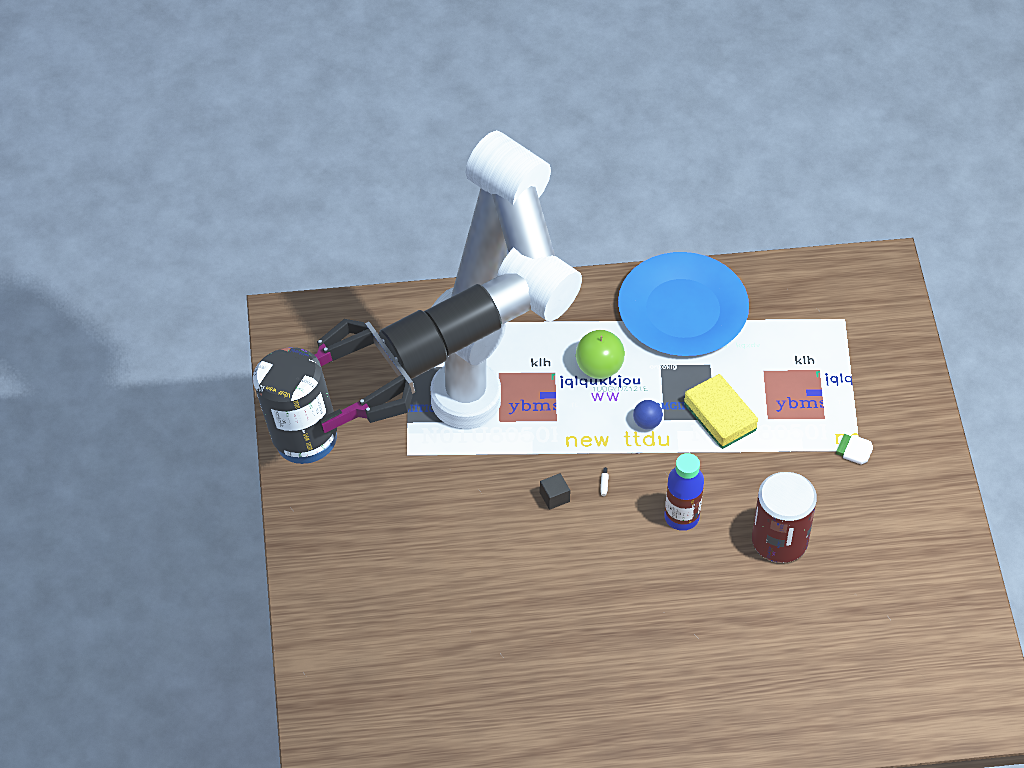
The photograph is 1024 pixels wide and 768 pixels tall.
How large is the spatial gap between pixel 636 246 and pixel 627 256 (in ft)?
0.089

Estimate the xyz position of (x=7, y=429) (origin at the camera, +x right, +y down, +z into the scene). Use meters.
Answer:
(-0.818, 0.074, 4.241)

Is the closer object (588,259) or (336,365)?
(336,365)

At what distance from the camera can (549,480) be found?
11.233 feet

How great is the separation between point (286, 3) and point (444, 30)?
29.8 cm

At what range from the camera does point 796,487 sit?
10.909 feet

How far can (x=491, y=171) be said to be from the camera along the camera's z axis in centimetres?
320.9

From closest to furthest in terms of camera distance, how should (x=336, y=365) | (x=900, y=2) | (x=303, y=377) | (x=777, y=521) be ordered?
(x=303, y=377)
(x=777, y=521)
(x=336, y=365)
(x=900, y=2)

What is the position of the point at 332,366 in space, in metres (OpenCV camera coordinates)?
(-0.245, -0.024, 3.565)

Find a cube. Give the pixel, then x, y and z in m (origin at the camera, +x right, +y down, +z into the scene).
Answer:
(554, 491), at (0.055, 0.140, 3.414)

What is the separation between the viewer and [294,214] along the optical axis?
4507mm

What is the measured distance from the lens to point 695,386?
11.534 feet

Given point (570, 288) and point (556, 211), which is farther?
point (556, 211)

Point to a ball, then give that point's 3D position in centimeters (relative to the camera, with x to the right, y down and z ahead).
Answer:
[647,414], at (18.0, 4.1, 347.7)

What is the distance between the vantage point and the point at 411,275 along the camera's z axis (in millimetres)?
4432

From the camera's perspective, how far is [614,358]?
351.4 centimetres

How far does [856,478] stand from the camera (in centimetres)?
346.6

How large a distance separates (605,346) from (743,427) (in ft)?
0.704

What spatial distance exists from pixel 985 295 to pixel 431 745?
1604 millimetres
